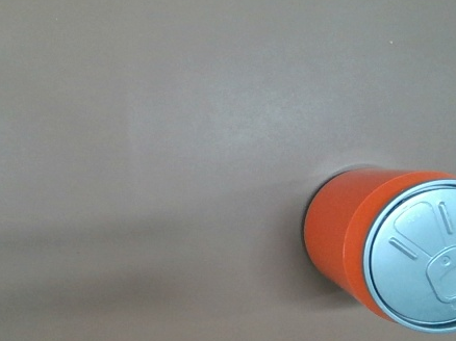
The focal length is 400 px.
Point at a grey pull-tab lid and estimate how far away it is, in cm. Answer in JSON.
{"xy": [439, 250], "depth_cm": 41.6}
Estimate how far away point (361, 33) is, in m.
0.571
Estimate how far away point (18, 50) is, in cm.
58.8
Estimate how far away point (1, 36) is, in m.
0.586
